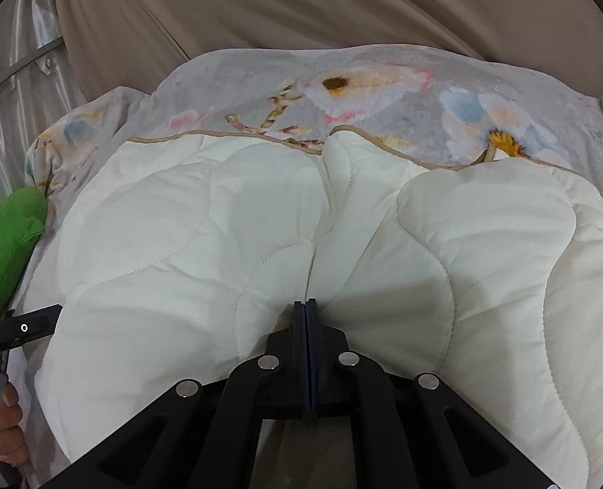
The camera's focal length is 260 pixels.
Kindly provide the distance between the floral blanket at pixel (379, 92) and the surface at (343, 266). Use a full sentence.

The real-world distance between the floral blanket at pixel (379, 92) and the surface at (343, 266) is approximately 24.1cm.

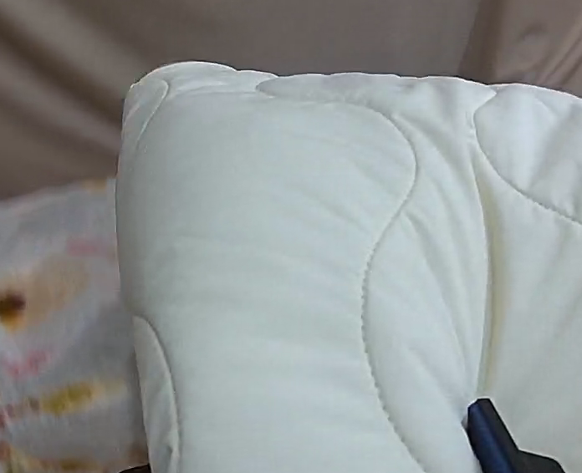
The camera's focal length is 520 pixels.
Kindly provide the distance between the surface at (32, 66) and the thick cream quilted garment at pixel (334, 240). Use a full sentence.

The real-world distance between the surface at (32, 66) and the thick cream quilted garment at pixel (334, 240) is approximately 48.0cm.

